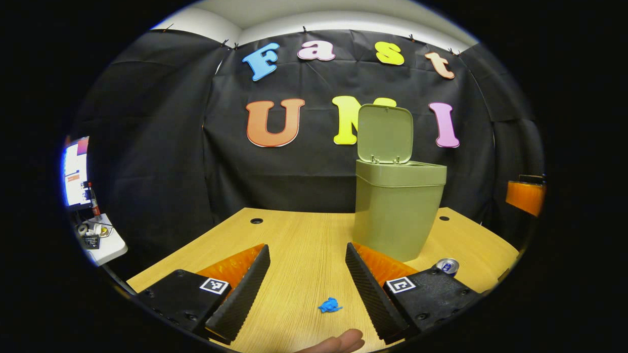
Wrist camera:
Query: Can you tell how far the table at pixel (302,247) is from the camera?
Result: 39.7 cm.
Query: is the camera less than 40 cm away from the surface at (325,295)
Answer yes or no.
Result: Yes.
Query: What's the distance from my viewpoint to the surface at (407,229)?
Result: 27.9 cm.
Query: which one closer to camera, the surface at (433,201) or the surface at (383,108)?
Result: The surface at (433,201).
Query: Depth of the surface at (273,193) from the viewer?
Result: 76.3 cm.
Query: Give the 3D distance separating the surface at (228,176) and the table at pixel (302,247).
Result: 59.1 cm.
Query: Depth ordering question: the surface at (228,176) in front of the surface at (424,252) relative to the camera? Answer yes or no.
Result: No.
Query: Give me the direct distance from the surface at (424,252) to the surface at (273,193).
Result: 68.5 cm.
